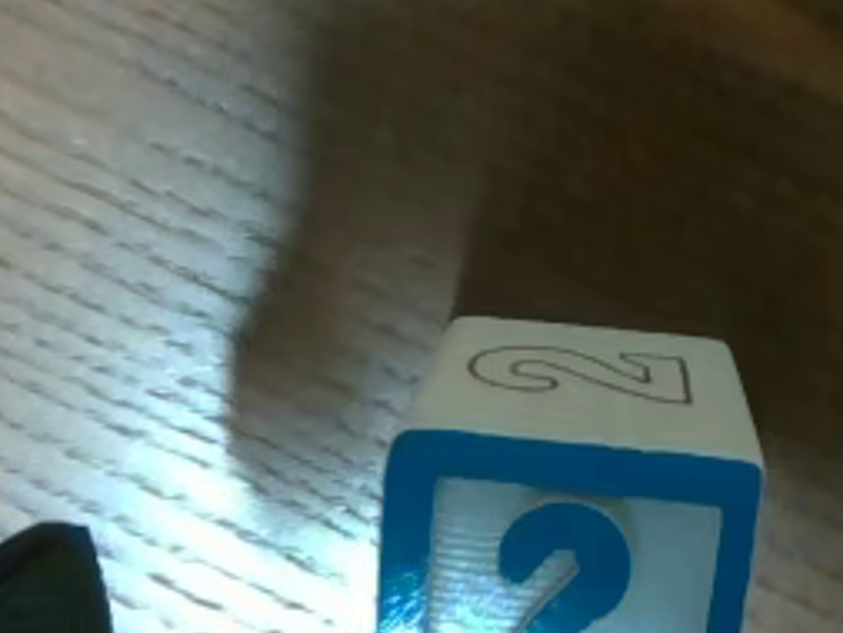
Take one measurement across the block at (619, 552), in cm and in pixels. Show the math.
Real span ~ 2.8 cm
Edge pixels: (386, 527), (747, 567)
Apparent span = sqrt((747 - 386)**2 + (567 - 527)**2) = 363 px
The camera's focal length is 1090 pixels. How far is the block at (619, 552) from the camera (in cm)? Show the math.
Distance from the camera = focal length * real span / apparent span = 1090 * 2.8 / 363 = 8.4 cm
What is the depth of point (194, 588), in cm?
12.1
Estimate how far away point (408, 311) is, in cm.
11.3
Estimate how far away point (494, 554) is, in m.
0.085
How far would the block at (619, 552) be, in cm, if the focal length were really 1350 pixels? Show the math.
Distance from the camera = focal length * real span / apparent span = 1350 * 2.8 / 363 = 10.4 cm
